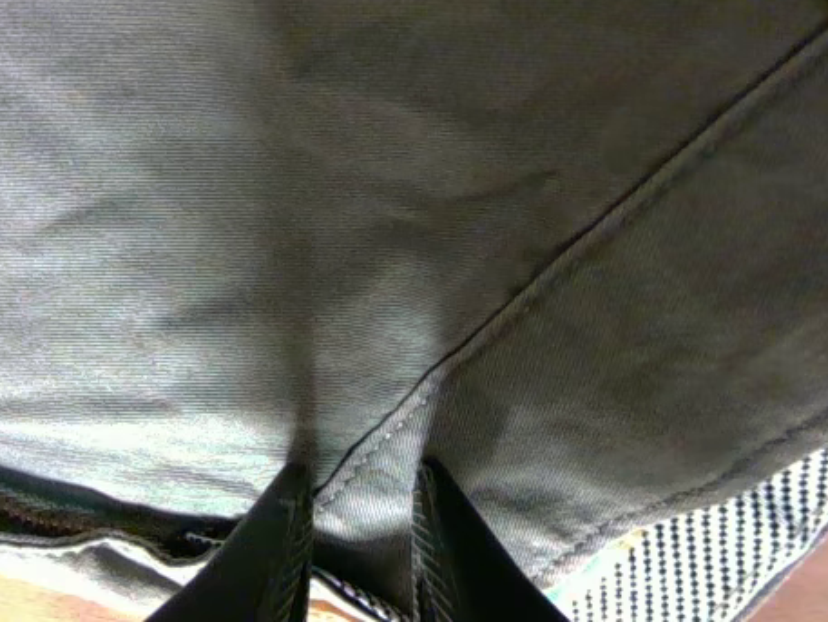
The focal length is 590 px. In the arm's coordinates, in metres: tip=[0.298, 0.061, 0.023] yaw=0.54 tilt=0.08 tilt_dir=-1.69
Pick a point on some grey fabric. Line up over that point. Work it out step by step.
Grey fabric: pixel (191, 196)
Going straight down, the gripper lands at: (368, 441)
Offset right in the image ≈ -0.030 m
Offset up in the image ≈ 0.044 m
Image right, in the arm's axes = (cos(yaw), sin(yaw)) = (cos(0.54), sin(0.54)) = (0.858, 0.514)
Image up, in the arm's axes = (-sin(yaw), cos(yaw)) = (-0.514, 0.858)
Move = offset right × image right + offset up × image up = -0.030 × (0.858, 0.514) + 0.044 × (-0.514, 0.858) = (-0.048, 0.022) m
Target = tip + move = (0.298, 0.061) + (-0.048, 0.022) = (0.250, 0.083) m
Length of the move = √((-0.048)² + 0.022²) = 0.053 m
Lined up to begin with (within 0.02 m)? 0.053 ≥ 0.02, so no
